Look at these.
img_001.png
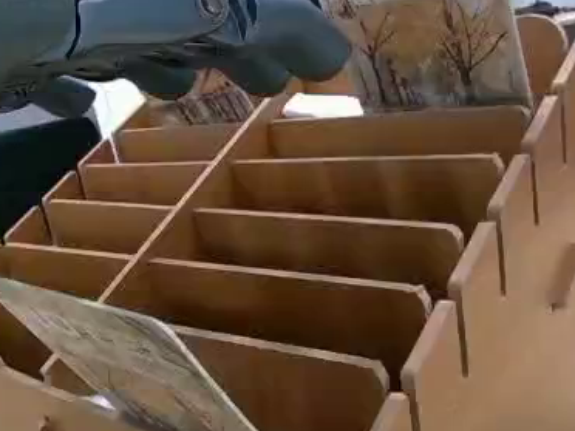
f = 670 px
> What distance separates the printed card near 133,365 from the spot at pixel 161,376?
approximately 0.8 centimeters
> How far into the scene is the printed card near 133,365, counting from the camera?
approximately 12.1 centimeters
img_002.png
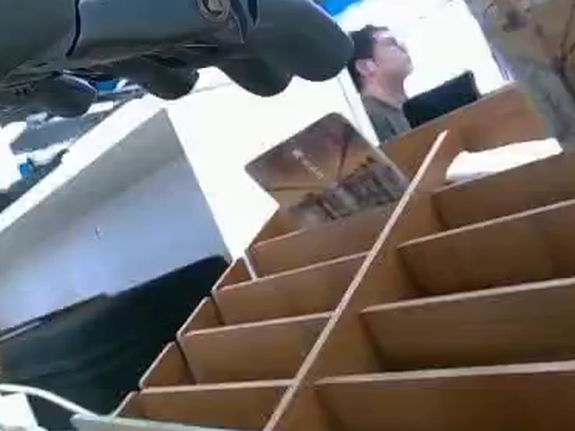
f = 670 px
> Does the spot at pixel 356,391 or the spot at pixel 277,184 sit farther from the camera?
the spot at pixel 277,184
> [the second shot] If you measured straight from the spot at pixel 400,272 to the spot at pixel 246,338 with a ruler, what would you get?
approximately 6.1 centimeters
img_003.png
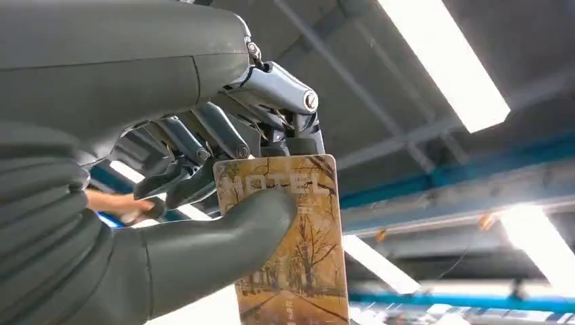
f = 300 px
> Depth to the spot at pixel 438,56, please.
approximately 130.7 centimeters
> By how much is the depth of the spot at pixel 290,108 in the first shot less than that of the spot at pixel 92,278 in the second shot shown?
63.4 centimeters
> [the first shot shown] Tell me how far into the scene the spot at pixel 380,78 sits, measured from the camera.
approximately 21.8 centimeters
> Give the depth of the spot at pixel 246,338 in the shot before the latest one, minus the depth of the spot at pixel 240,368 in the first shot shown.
6.1 centimeters
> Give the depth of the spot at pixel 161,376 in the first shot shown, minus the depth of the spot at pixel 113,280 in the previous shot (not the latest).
-74.0 centimeters
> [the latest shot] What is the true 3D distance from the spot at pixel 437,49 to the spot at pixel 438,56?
approximately 3.3 centimeters
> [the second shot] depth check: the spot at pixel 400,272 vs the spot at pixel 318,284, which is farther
the spot at pixel 318,284
